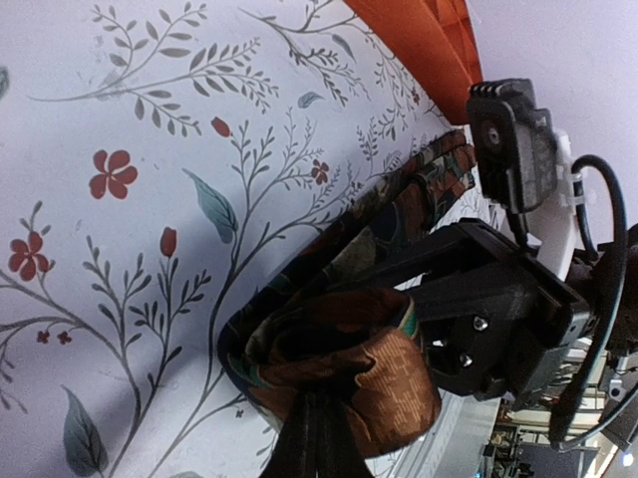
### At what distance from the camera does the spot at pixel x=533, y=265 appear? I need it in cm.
13 centimetres

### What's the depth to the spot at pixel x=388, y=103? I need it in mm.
243 millimetres

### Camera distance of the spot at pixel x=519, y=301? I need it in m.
0.12 metres

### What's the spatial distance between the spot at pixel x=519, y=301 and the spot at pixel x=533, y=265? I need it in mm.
24 millimetres

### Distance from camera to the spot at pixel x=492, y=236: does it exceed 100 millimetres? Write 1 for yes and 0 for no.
1

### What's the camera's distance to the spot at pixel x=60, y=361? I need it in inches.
3 inches

